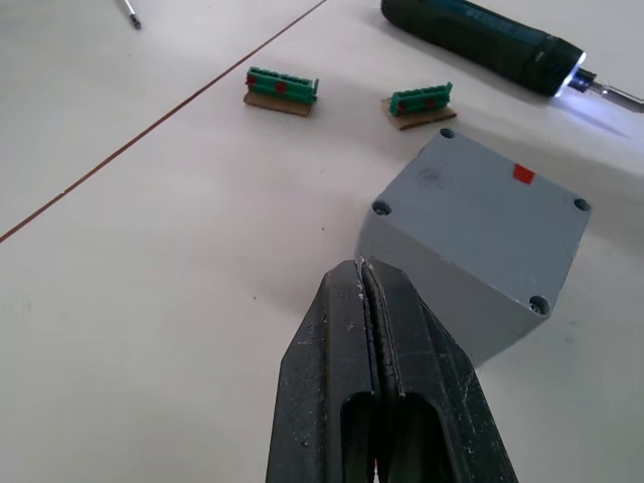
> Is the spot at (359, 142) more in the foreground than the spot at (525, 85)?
Yep
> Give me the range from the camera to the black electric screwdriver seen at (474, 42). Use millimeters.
308 mm
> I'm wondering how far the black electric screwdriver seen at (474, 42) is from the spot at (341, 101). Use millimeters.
121 mm
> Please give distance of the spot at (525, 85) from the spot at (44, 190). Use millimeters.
341 mm
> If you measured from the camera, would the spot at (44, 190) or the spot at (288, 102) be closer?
The spot at (44, 190)
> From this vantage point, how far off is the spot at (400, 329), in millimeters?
66 mm
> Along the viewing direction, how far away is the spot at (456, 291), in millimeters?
147 mm
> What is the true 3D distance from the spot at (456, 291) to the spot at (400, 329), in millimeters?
89 mm
